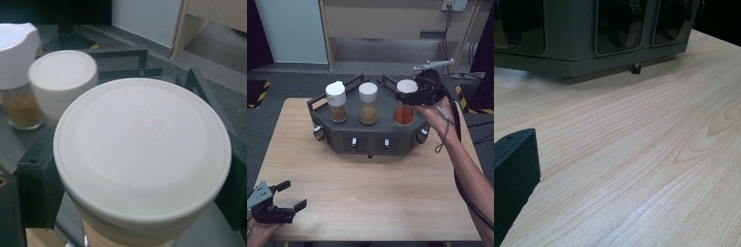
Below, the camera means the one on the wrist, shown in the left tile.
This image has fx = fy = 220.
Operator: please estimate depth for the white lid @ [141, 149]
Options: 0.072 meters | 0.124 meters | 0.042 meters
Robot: 0.072 meters
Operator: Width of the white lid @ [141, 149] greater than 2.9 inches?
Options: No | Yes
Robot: No
